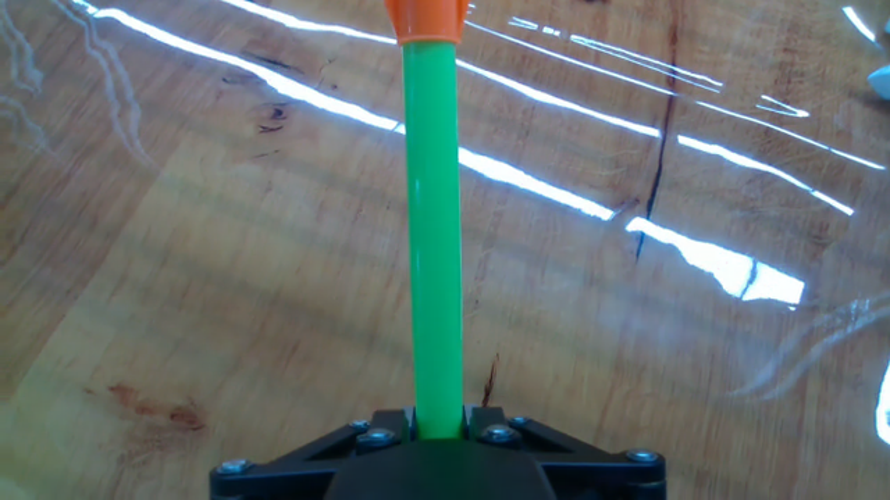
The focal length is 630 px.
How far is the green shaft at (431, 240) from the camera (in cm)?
14.1
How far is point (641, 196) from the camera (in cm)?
37.8
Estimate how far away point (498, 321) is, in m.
0.340
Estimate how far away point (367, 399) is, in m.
0.318
